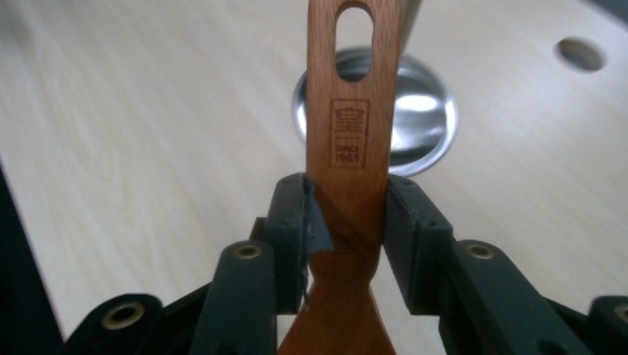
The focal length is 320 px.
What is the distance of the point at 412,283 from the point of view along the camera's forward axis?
0.076 meters

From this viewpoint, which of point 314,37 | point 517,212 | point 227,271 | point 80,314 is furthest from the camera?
point 517,212

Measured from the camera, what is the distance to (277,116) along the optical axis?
295 mm

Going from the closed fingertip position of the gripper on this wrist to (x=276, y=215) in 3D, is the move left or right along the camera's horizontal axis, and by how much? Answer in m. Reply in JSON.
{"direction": "left", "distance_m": 0.018}

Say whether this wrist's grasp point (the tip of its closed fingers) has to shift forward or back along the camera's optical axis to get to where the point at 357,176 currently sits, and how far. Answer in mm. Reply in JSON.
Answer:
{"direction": "back", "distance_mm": 19}

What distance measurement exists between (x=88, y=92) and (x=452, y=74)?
1.163 ft

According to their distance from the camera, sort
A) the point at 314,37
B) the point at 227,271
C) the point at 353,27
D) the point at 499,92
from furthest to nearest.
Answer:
the point at 353,27 > the point at 499,92 > the point at 314,37 > the point at 227,271

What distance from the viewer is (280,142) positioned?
0.926 ft

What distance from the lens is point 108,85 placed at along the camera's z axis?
302 millimetres

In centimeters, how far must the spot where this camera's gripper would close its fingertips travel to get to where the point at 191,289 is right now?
16.4

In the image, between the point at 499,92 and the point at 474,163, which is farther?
the point at 499,92

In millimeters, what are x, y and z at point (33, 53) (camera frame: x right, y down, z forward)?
(-276, -122, 315)

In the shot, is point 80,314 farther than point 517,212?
No

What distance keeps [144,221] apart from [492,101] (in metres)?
0.332

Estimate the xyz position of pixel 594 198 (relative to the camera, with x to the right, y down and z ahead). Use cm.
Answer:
(24.0, 1.9, 27.3)

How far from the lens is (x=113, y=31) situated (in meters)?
0.334

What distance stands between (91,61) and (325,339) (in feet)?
1.152

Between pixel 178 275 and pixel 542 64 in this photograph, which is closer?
pixel 178 275

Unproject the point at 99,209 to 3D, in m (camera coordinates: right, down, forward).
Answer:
(-0.165, 0.025, 0.248)

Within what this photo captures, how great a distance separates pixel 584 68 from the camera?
34.4 centimetres

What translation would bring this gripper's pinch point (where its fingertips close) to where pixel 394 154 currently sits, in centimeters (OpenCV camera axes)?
(6.1, -2.6, 16.5)

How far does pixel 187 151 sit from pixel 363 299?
22.3 centimetres

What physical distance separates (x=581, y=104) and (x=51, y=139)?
1.630 ft

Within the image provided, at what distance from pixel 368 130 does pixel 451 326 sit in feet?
0.172

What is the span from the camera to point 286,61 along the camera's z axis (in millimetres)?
326

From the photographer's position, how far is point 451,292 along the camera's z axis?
70 mm

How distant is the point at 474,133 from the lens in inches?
11.68
